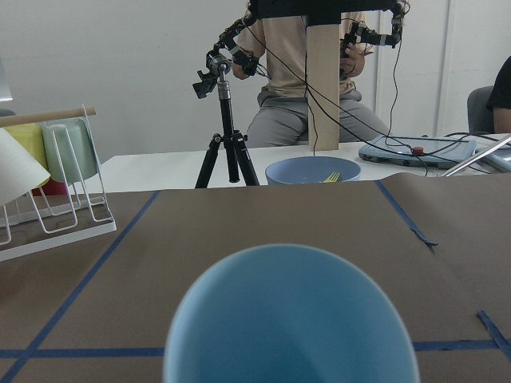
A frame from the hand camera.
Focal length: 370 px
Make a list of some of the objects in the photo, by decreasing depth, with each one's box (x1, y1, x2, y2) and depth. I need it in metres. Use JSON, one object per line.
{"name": "gray chair", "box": [467, 85, 494, 134], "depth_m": 1.526}
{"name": "blue bowl", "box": [265, 156, 361, 185], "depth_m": 0.840}
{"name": "yellow fork", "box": [323, 172, 340, 183], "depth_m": 0.810}
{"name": "black tripod", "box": [193, 51, 259, 188], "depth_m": 0.720}

